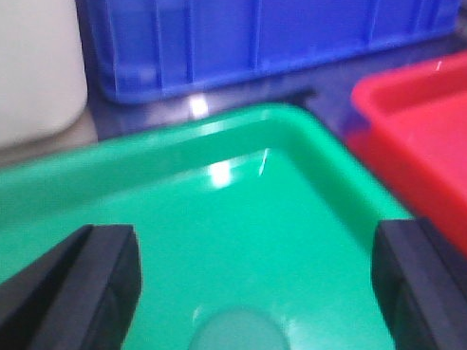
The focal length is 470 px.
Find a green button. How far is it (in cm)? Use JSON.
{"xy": [238, 345], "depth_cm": 16.5}
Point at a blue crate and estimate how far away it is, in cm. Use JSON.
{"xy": [196, 7], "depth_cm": 39.9}
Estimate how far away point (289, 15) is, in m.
0.451
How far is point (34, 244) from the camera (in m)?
0.289
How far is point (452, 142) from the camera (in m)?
0.385
